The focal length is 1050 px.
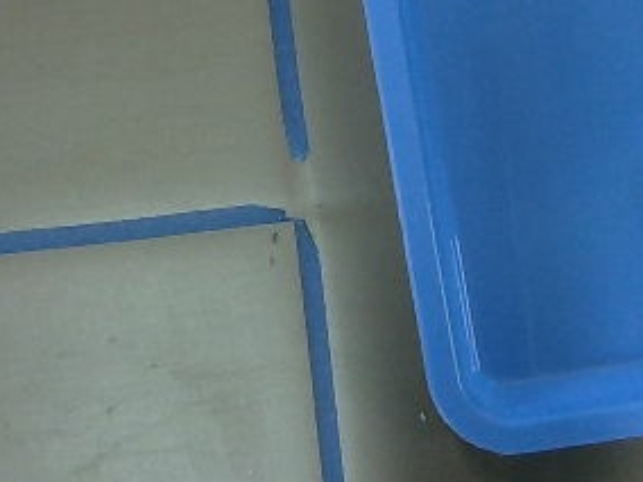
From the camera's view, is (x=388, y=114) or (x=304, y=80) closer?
(x=388, y=114)

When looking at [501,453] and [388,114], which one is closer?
[388,114]

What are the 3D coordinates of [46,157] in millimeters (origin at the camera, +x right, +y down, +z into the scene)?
(-129, -40, 495)

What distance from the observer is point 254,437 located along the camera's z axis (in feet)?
1.650

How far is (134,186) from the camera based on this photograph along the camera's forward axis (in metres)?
0.494

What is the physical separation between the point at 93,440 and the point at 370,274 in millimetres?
151

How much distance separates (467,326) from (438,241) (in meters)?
0.049

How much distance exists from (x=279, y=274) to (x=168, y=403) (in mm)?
80

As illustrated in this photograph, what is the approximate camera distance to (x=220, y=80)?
0.487 metres

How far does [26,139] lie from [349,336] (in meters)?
0.178

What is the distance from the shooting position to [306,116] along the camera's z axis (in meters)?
0.487

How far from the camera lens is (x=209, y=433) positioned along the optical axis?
50.4cm

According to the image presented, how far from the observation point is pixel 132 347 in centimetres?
50.1

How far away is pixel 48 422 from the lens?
50.7cm

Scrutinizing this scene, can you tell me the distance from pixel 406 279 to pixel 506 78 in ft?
0.343

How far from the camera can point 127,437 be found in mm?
506

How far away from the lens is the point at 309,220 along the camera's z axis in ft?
1.613

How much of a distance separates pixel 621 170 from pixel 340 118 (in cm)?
13.2

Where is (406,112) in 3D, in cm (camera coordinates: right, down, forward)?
(3.7, -5.6, 45.3)

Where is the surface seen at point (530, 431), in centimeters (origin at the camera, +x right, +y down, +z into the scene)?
(9.1, 8.2, 46.6)
